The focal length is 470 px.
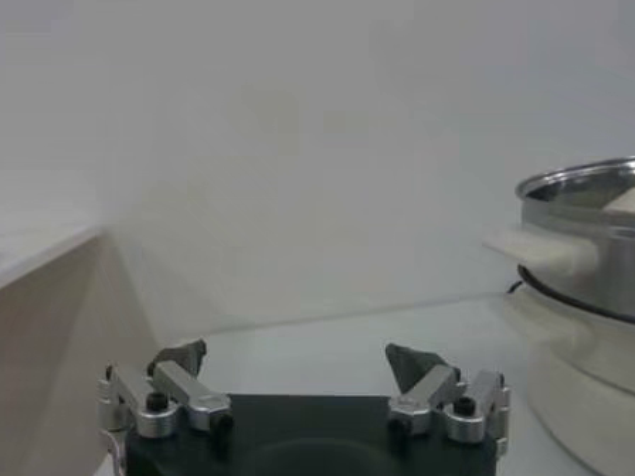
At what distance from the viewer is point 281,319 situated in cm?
75.4

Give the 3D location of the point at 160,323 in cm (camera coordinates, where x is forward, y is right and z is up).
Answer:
(75.7, -26.1, -14.2)

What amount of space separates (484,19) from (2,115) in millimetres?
706

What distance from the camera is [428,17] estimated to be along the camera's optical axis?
64.4 centimetres

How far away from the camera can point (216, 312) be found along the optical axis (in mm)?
751

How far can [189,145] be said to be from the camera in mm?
679

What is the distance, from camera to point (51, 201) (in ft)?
2.284

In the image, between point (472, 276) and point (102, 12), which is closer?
point (102, 12)

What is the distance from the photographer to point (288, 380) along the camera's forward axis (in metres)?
0.585

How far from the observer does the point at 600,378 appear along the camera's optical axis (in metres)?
0.371

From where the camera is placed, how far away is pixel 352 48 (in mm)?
651

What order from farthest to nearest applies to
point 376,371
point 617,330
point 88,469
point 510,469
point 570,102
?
point 88,469 → point 570,102 → point 376,371 → point 510,469 → point 617,330

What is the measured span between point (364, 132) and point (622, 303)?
425 mm

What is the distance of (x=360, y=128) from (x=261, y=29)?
195 mm

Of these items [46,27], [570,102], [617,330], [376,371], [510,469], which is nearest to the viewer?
[617,330]

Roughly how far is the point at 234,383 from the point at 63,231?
0.339m

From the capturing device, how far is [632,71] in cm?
67.9

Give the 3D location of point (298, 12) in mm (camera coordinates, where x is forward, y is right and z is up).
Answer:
(635, -27, 309)

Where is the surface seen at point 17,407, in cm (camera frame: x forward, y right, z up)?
(79.7, -54.2, -30.7)

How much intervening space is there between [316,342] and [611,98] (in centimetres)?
54.0

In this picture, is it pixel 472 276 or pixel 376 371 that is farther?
pixel 472 276

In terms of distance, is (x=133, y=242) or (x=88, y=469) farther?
(x=88, y=469)

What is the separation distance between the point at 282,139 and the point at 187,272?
25.9cm
